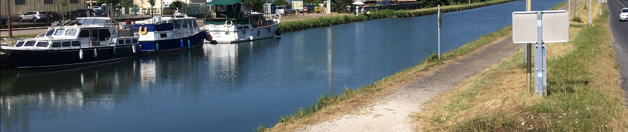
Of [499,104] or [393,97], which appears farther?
[393,97]

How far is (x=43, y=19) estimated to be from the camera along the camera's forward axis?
53156mm

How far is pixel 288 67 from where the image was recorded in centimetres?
3139

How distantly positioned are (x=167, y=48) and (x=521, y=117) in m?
28.9

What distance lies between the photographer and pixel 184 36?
41.0 meters

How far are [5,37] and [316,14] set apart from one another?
141 ft

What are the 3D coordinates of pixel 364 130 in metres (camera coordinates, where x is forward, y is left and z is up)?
(13.90, -1.04, -1.32)

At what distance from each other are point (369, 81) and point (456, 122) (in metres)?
12.2

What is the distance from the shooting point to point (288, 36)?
50812 millimetres

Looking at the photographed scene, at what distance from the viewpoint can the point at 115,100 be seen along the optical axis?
2281 centimetres

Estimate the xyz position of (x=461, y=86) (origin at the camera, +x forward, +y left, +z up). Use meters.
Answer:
(20.27, -4.42, -0.61)

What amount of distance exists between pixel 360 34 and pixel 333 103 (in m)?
34.9

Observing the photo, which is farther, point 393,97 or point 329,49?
point 329,49

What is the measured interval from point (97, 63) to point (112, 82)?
6.32 m

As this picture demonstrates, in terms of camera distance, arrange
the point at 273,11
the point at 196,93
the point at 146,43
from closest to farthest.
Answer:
the point at 196,93
the point at 146,43
the point at 273,11

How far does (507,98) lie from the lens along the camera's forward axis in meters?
15.9

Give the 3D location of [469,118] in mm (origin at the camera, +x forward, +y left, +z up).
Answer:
(13977, -3215, -1088)

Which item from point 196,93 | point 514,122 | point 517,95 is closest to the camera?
point 514,122

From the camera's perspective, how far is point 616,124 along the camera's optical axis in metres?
12.4

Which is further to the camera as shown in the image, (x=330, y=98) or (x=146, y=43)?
(x=146, y=43)

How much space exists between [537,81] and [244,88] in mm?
12041

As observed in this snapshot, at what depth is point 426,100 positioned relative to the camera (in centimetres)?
1772

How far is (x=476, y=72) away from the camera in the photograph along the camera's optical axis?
23812 millimetres
